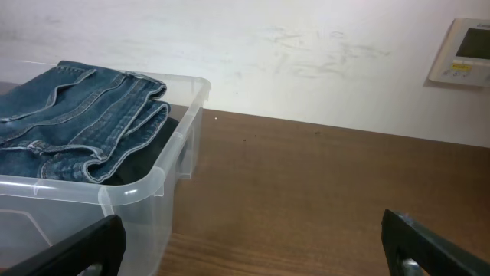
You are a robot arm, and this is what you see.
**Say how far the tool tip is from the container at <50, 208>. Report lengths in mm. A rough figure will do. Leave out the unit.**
169

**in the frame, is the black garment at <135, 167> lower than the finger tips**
no

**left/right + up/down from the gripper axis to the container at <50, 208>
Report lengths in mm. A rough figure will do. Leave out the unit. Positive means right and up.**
-143, -53

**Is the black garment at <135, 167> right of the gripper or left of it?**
left

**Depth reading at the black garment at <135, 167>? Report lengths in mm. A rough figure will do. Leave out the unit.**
254

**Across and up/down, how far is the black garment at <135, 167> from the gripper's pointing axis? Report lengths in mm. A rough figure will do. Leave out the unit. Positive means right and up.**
-111, -63

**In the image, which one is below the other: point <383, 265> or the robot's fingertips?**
point <383, 265>

